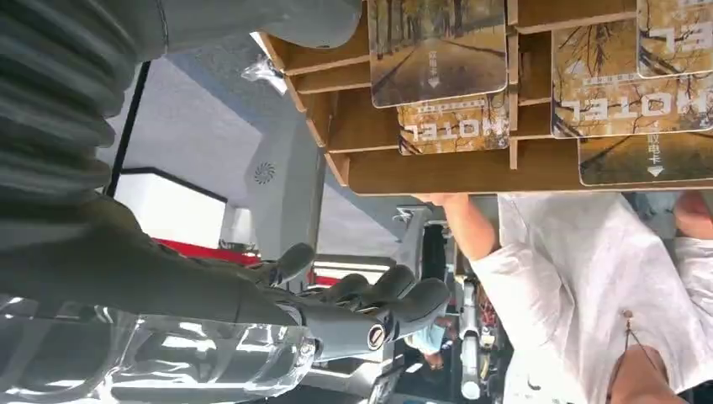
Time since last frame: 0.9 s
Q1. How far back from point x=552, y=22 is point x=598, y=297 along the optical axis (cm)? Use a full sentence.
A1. Measured from the camera, point x=598, y=297 sits behind point x=552, y=22 by 61.8 centimetres.

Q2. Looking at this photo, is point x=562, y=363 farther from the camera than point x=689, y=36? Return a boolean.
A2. True

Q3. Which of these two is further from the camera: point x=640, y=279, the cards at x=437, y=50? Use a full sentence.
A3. Checking point x=640, y=279 against the cards at x=437, y=50, the farther from the camera turns out to be point x=640, y=279.

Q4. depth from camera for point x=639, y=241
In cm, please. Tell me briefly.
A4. Along the camera's viewing axis, point x=639, y=241 is 77.0 centimetres out.

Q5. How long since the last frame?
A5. 0.9 s

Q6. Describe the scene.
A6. A dark robotic hand with clear tape or plastic around it reaches in from the left of an upside-down view of a room. At the top is a wooden rack with compartments holding printed cards, and a person stands behind it. Other equipment and another person are in the background.

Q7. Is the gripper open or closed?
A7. Open, holding nothing

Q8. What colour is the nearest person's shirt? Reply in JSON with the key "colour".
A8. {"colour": "white"}

